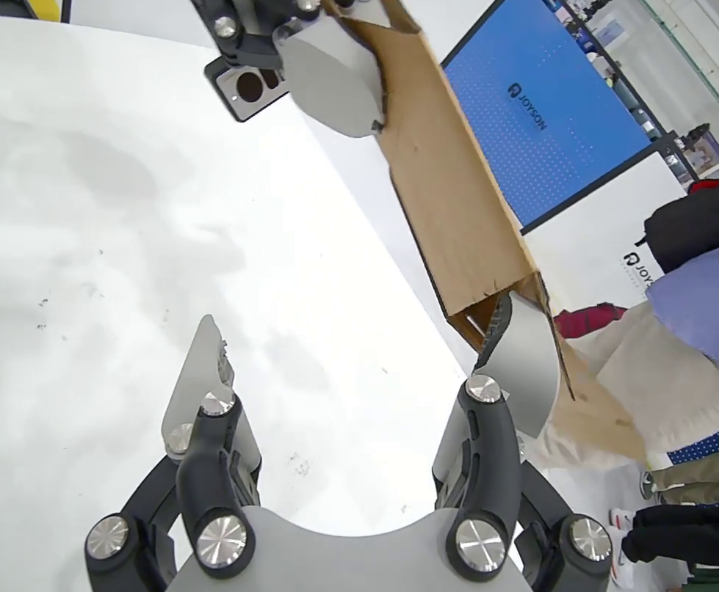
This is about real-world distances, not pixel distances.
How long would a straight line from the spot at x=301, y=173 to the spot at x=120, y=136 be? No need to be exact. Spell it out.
twenty-two centimetres
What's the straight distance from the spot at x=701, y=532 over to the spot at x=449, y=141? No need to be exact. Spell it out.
two hundred thirty-eight centimetres
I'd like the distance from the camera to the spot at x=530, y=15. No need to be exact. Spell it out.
two hundred twenty-four centimetres
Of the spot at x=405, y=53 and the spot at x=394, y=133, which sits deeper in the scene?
the spot at x=394, y=133
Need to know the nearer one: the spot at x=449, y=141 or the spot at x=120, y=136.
the spot at x=449, y=141
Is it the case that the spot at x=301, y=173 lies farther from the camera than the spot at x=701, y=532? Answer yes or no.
no
